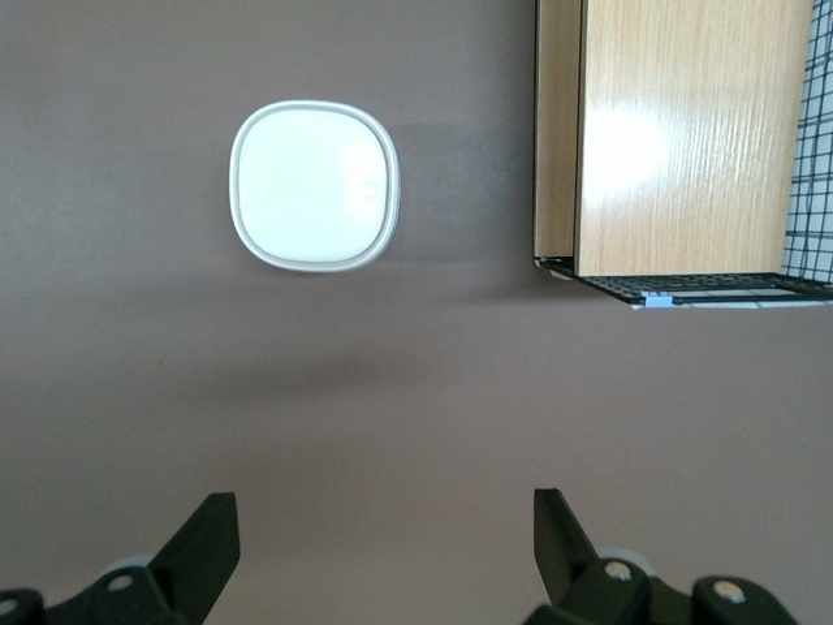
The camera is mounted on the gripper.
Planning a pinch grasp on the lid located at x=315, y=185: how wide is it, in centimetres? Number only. 13.1
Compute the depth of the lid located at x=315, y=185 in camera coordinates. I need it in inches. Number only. 15.2
